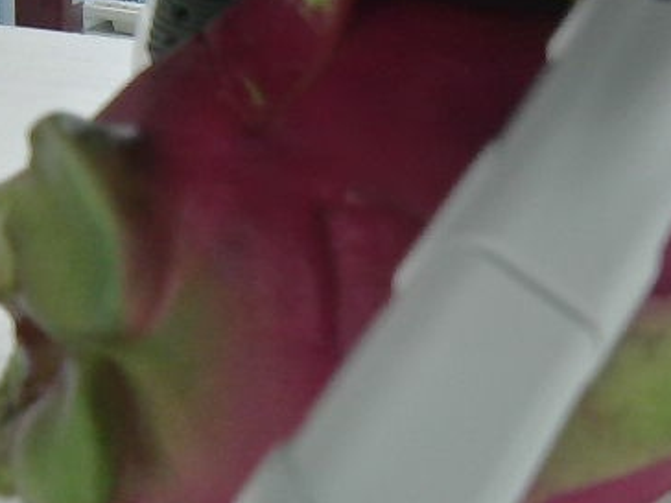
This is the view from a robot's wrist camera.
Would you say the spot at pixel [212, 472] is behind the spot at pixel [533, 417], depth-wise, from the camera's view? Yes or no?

yes

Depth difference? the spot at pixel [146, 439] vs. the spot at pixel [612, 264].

34 millimetres

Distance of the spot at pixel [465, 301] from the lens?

66 millimetres

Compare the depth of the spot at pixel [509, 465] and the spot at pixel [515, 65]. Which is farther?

the spot at pixel [515, 65]

